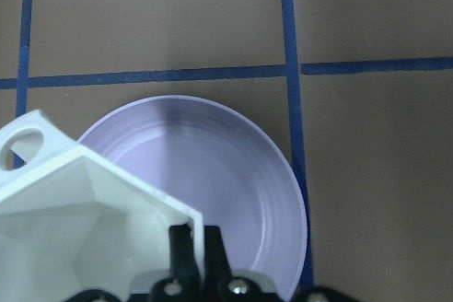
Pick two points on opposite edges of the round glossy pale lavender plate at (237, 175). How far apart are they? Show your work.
Real size ≈ 16.9 cm
Edge pixels: (131, 103), (307, 247)
Size in pixels = √((307 − 131)² + (247 − 103)²) = 227 px
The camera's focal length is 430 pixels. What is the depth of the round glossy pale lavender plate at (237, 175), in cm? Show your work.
Depth = focal length × real size ÷ size in pixels = 430 × 16.9 ÷ 227 = 32.0 cm
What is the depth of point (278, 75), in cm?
35.3
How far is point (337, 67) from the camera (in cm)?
34.7
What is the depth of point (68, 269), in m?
0.204
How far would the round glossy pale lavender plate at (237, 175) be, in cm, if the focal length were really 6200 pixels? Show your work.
Depth = focal length × real size ÷ size in pixels = 6200 × 16.9 ÷ 227 = 461.6 cm
